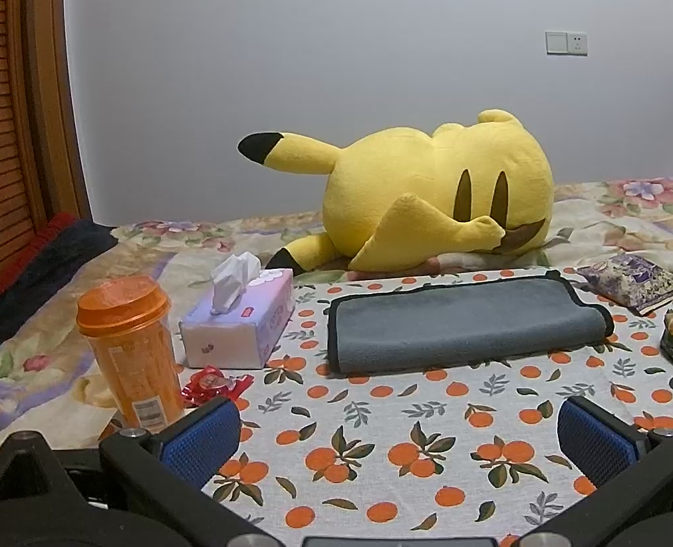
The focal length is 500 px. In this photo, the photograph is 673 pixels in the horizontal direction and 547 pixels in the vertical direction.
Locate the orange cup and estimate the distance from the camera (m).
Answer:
(131,351), 0.360 m

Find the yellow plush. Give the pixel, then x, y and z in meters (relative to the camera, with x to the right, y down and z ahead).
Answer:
[431, 205], at (0.131, -0.095, 0.676)

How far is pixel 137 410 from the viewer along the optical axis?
38.0 cm

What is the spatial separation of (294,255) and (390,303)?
0.26 metres

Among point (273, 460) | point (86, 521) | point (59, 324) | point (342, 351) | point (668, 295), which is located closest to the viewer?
point (86, 521)

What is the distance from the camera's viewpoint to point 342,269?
81.2 cm

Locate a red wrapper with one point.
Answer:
(212, 384)

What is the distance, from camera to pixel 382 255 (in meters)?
0.72

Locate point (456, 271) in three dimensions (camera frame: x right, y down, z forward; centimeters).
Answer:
(18.6, -0.4, 75.6)

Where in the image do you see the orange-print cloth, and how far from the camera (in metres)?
(398, 424), 0.392 metres

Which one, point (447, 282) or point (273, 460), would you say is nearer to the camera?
point (273, 460)

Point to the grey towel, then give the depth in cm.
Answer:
[464,325], 50.5 cm

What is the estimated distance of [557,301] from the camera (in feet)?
1.78

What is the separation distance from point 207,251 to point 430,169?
461 mm

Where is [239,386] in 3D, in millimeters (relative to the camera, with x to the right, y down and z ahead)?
(-95, 108, 466)

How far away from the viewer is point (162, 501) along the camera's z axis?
72 mm

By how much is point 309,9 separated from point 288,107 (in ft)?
1.22

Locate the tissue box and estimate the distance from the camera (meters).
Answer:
(239,318), 0.496 meters

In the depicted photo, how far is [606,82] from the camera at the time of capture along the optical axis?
1594mm

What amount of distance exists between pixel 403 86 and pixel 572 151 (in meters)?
0.69

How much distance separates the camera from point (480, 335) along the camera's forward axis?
1.551ft

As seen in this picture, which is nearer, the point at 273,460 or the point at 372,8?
the point at 273,460

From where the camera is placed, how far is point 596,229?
0.84 meters
